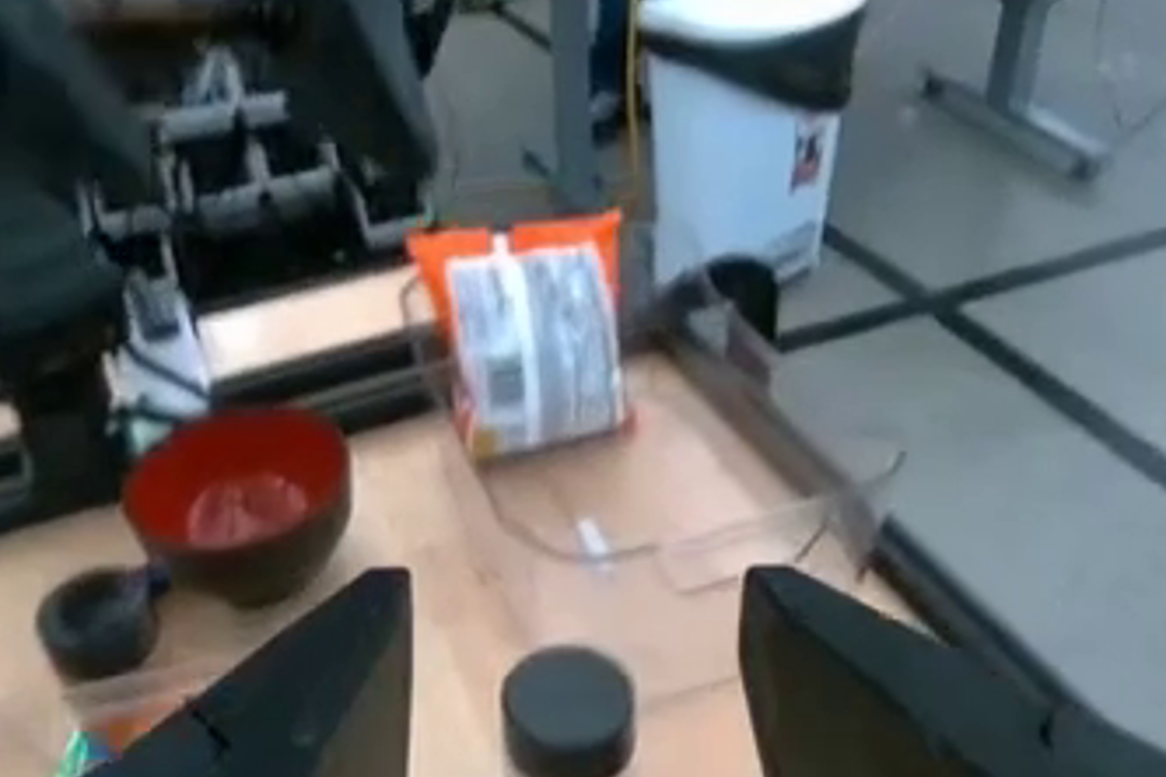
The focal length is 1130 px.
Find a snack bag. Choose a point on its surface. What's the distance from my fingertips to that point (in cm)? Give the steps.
Where the fingertips would meet: pixel (574, 608), depth ≈ 10.9 cm
Snack bag: pixel (523, 285), depth ≈ 60.0 cm
Forward = object depth − fingertip depth = 60.0 − 10.9 = 49.1 cm
Right of the fingertips ≈ 2.1 cm
Down from the fingertips ≈ -8.8 cm
Distance = √(forward² + right² + down²) = √(49.1² + 2.1² + (-8.8)²) = 49.9 cm
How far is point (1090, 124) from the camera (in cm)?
290.0
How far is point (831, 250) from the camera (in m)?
2.51
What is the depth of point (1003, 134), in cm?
287.7
